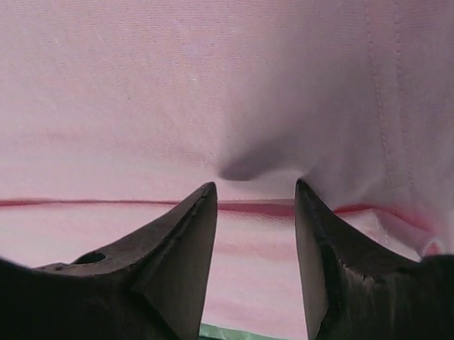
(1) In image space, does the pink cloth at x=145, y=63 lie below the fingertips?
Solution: No.
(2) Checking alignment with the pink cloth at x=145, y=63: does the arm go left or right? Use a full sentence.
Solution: In the photo, the pink cloth at x=145, y=63 is found to the left of the gripper.
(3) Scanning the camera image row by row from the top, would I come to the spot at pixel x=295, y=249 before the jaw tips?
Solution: No.
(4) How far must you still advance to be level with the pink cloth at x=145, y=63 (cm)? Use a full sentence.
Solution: In the pointing direction, the distance still to close between the jaws and the pink cloth at x=145, y=63 is 2.1 centimetres.
